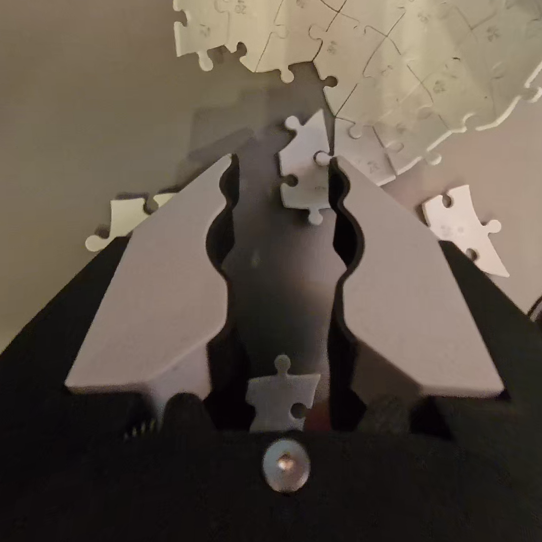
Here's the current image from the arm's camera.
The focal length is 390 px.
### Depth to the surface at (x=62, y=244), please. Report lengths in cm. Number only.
14.2

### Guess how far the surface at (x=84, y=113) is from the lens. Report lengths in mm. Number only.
144

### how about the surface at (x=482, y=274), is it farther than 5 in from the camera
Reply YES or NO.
NO

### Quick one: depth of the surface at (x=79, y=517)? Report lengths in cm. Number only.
5.2

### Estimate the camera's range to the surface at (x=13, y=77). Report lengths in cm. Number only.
14.1

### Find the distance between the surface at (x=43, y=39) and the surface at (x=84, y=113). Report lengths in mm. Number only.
36

